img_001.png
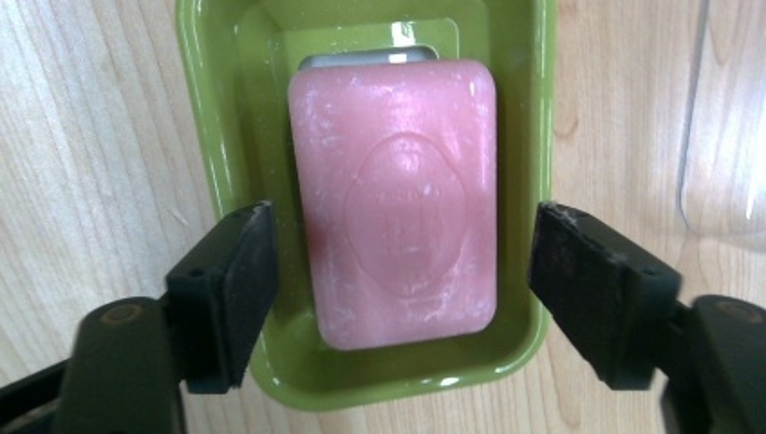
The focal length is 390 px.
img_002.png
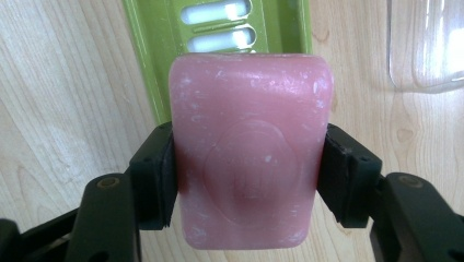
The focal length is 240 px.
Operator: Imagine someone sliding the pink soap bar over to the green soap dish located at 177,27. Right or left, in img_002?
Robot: left
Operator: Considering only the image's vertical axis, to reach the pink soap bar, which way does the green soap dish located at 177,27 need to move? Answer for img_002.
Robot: down
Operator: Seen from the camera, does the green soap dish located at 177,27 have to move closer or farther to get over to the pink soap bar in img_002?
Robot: closer
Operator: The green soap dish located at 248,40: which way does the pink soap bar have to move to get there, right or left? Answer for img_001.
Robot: left
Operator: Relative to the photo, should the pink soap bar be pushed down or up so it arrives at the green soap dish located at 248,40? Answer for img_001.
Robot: up
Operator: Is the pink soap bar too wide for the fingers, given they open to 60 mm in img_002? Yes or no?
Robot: no
